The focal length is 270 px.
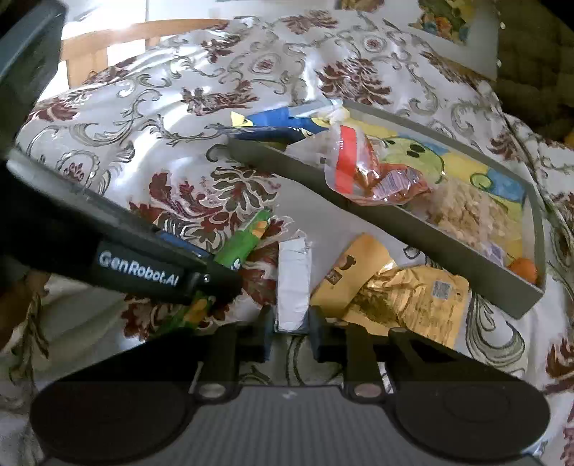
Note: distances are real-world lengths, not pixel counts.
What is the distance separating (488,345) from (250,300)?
164mm

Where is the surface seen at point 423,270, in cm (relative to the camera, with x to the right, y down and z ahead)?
(9.3, 1.5, 17.0)

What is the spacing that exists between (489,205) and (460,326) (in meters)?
0.13

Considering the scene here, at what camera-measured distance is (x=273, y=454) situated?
3.7 cm

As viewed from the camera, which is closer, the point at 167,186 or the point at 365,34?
the point at 167,186

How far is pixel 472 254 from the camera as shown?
155mm

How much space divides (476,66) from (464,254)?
102.5 cm

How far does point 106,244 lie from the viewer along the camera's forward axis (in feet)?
0.20

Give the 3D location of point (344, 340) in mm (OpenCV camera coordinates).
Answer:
(20, 34, 93)

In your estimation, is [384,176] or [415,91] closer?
[384,176]

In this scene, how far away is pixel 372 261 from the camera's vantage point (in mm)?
169

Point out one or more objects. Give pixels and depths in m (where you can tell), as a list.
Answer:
- small orange fruit (523,269)
- wooden chair (118,39)
- silver foil snack bar (293,283): 0.161 m

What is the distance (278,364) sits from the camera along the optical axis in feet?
0.44

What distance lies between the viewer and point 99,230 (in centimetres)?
5.8

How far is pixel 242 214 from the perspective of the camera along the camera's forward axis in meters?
0.22

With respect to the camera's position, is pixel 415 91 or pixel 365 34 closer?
pixel 415 91

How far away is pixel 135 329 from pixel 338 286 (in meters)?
0.13

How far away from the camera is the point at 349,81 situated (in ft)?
1.47
